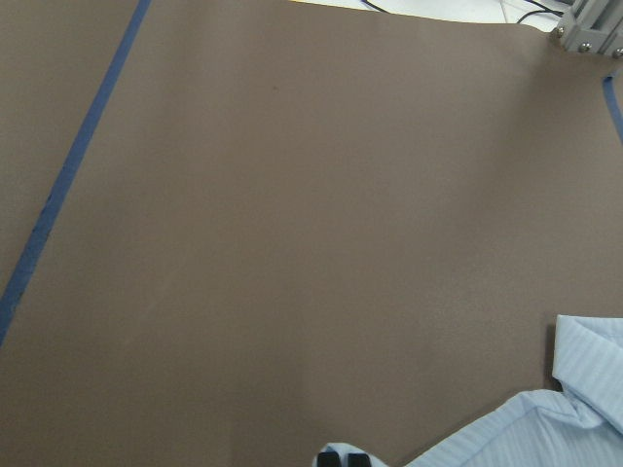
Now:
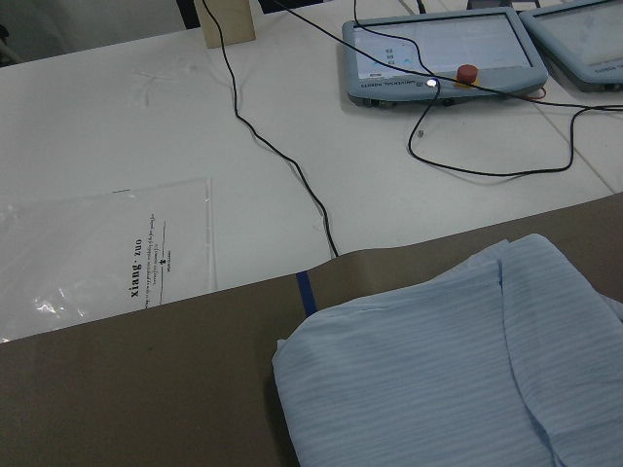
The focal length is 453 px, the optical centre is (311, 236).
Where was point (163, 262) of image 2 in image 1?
out of view
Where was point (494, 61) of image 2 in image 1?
out of view
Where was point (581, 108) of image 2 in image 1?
[540, 10]
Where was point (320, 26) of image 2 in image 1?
out of view
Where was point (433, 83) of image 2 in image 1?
out of view
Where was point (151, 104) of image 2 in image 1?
out of view
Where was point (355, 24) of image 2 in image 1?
out of view
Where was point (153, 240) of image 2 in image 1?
out of view
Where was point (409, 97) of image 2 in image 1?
out of view
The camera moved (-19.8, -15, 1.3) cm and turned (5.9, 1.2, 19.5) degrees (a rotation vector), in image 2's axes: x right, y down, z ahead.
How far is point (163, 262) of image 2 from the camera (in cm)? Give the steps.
Same point in image 1: out of view, so can't triangulate
Estimated depth ≈ 54.4 cm
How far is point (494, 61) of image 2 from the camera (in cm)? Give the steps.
Same point in image 1: out of view, so can't triangulate
Estimated depth ≈ 69.4 cm
